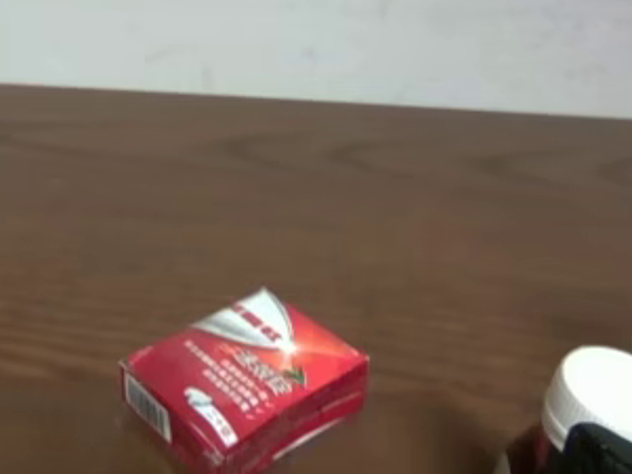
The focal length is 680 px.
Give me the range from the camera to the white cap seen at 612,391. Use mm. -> Roughly 184 mm
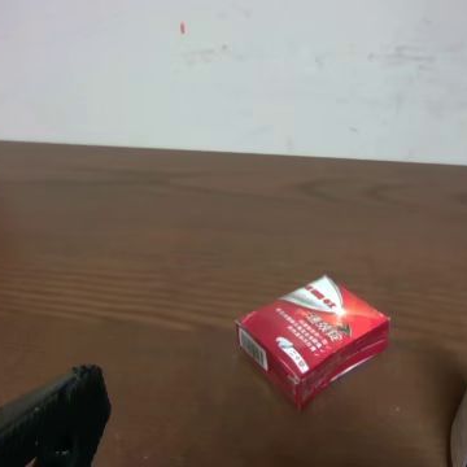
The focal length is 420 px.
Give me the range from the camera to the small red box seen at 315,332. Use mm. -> Roughly 281 mm
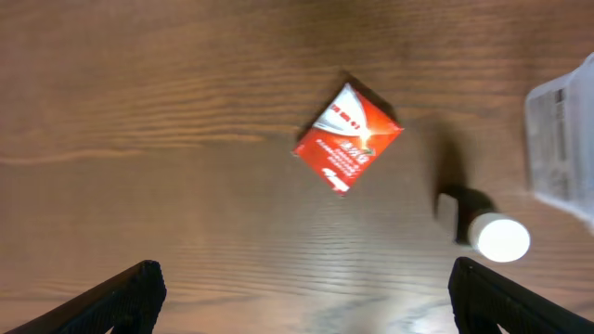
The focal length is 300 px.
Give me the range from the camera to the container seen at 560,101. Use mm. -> Roughly 232 mm
